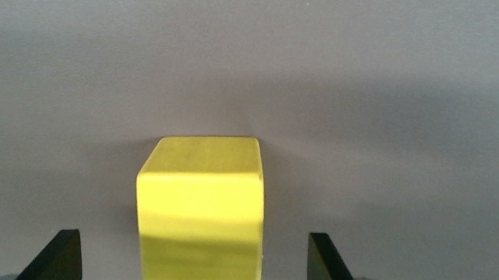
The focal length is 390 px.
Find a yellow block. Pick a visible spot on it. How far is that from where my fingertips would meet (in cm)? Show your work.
Where the fingertips would meet: at (198, 242), depth ≈ 16.4 cm
Yellow block: at (199, 210), depth ≈ 15.3 cm
Ahead = object depth − fingertip depth = 15.3 − 16.4 = -1.1 cm
Right of the fingertips ≈ 0.1 cm
Down from the fingertips ≈ -1.7 cm
Straight-line distance = √(ahead² + right² + down²) = √((-1.1)² + 0.1² + (-1.7)²) = 2.0 cm
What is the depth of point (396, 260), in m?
0.21
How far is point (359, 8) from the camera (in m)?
0.18
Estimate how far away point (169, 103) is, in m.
0.20
